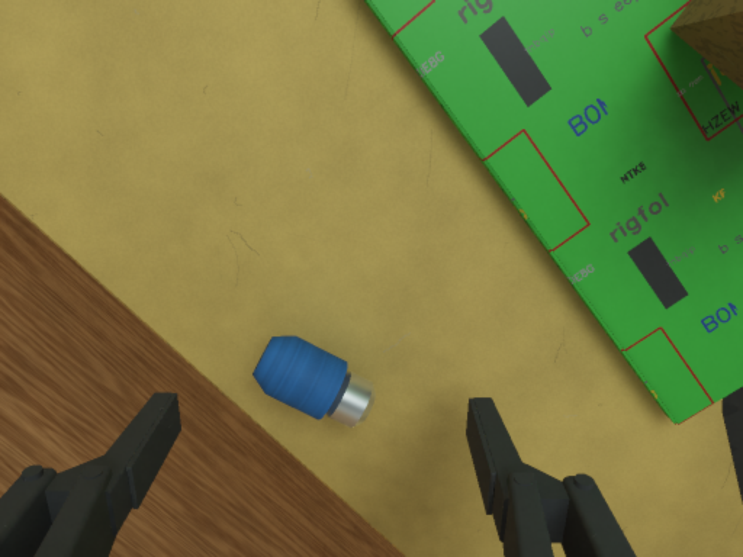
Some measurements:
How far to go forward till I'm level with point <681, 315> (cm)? 1.8 cm
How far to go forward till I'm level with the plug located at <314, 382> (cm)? 0.6 cm
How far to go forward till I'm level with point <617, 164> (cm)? 2.0 cm
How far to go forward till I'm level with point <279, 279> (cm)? 2.9 cm
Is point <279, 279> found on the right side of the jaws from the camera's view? No
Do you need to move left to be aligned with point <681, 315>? No
